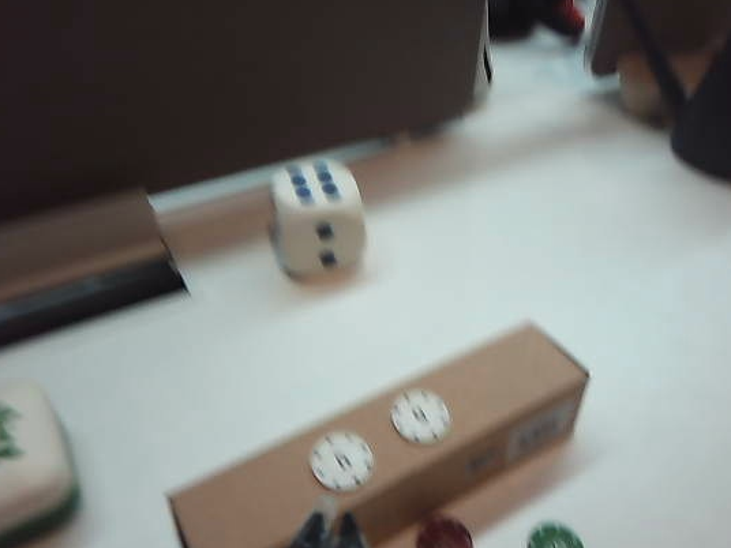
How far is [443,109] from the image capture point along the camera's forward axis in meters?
0.794

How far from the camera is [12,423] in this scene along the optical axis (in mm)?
418

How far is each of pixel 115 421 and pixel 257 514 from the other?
0.615 ft

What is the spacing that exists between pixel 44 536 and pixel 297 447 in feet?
0.617

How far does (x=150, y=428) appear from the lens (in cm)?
48.8

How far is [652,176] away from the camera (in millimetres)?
755

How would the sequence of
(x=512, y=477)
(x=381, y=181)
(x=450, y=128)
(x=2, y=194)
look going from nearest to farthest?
(x=512, y=477), (x=2, y=194), (x=381, y=181), (x=450, y=128)

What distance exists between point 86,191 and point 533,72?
0.679 m

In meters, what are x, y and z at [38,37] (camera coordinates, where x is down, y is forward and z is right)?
(-0.197, 0.536, -0.272)

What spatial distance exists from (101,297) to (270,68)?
284 millimetres

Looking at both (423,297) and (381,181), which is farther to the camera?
(381,181)

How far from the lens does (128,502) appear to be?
1.450ft

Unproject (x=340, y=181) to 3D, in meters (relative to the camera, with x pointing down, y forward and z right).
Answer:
(-0.088, 0.597, -0.024)

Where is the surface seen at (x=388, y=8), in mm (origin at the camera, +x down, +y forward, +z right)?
(-281, 667, 24)

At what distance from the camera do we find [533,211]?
0.701 meters

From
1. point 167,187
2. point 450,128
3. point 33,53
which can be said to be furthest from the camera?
point 450,128

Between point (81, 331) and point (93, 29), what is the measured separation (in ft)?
0.866

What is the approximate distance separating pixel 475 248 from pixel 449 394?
10.19 inches

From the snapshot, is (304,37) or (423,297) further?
(304,37)

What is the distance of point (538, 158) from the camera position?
0.785m

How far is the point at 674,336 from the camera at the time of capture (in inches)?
21.94

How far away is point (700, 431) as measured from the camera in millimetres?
480

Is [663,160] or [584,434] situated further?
[663,160]
